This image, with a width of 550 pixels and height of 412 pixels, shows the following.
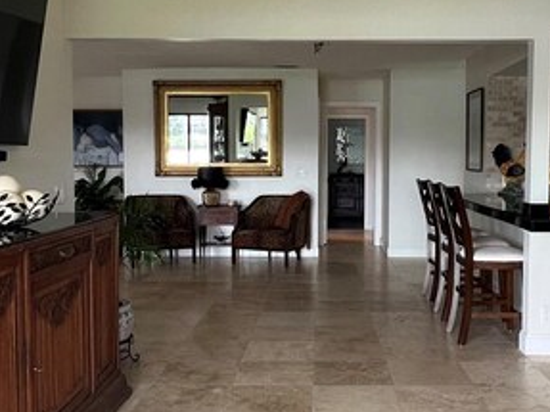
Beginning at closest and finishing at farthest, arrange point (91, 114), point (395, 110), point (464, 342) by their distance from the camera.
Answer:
1. point (464, 342)
2. point (395, 110)
3. point (91, 114)

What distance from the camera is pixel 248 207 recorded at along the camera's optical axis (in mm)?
7874

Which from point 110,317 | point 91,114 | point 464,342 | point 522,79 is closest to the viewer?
point 110,317

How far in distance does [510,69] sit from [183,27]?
3137 millimetres

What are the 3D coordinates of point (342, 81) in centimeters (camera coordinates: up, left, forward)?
(179, -98, 897)

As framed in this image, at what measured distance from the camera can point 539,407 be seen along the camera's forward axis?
2.99 meters

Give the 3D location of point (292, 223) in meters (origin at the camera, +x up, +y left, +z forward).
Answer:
(-0.20, -0.21, 7.15)

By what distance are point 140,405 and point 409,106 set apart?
5634 mm

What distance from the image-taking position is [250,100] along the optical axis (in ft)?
26.0

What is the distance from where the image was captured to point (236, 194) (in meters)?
8.03

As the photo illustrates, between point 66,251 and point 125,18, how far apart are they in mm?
1986

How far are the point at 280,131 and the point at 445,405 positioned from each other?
17.3ft

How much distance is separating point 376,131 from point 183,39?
17.8 feet

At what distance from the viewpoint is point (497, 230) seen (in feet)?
16.9

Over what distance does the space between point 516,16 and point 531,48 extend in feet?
0.73

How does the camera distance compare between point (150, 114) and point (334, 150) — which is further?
point (334, 150)

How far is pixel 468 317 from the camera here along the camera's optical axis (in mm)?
3989

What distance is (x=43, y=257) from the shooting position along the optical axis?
2304mm

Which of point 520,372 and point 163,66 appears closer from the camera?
point 520,372

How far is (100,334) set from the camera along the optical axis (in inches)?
114

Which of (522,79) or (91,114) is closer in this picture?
(522,79)

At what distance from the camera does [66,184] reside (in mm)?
3997

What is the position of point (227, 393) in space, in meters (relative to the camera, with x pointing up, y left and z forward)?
(-0.97, 0.24, 3.26)
